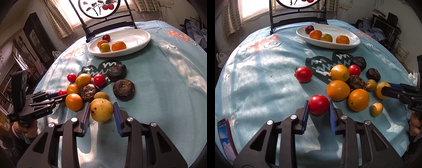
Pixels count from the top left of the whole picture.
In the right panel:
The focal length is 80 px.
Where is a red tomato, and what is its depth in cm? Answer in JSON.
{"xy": [318, 106], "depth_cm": 10.3}
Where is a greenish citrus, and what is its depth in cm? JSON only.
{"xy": [326, 37], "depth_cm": 21.2}
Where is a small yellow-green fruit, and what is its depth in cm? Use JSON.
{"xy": [371, 85], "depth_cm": 13.9}
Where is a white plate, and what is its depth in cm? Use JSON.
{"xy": [345, 45], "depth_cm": 19.5}
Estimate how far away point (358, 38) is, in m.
0.265
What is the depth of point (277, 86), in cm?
14.2
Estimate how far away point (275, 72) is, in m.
0.163
